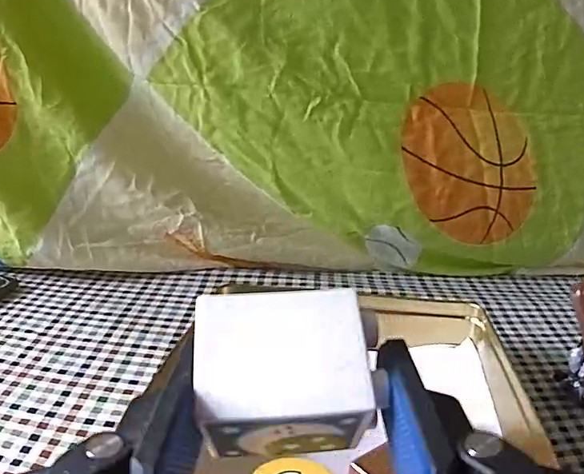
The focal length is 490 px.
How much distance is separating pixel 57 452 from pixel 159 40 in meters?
0.341

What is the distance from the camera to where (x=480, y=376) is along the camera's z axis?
30.8 centimetres

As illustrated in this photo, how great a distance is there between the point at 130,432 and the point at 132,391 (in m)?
0.244

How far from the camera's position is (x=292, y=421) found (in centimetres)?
9.4

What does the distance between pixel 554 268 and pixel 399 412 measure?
494mm

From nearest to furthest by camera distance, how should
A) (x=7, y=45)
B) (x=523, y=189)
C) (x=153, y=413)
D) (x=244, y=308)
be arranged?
(x=153, y=413) → (x=244, y=308) → (x=7, y=45) → (x=523, y=189)

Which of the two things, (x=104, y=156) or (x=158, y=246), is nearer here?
(x=104, y=156)

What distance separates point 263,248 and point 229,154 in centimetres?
10.5

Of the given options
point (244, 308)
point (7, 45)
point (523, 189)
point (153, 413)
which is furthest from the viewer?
point (523, 189)

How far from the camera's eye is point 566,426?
272 mm

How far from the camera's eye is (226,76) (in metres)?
0.414

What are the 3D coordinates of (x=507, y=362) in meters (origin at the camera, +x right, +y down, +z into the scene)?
(0.128, 0.075, 0.263)

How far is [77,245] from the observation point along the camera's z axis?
45.6 cm

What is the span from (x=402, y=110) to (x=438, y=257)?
162 millimetres

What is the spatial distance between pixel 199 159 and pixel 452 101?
0.245 meters

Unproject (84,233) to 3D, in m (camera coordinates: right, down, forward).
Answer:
(-0.207, -0.003, 0.458)

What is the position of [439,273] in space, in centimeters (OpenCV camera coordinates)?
(16.0, 4.0, 51.4)

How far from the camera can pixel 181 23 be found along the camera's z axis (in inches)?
15.51

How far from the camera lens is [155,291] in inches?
18.02

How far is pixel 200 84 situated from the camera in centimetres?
41.8

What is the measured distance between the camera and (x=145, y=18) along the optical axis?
1.288ft

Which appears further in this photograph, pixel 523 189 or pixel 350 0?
pixel 523 189

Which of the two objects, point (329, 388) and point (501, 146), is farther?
point (501, 146)
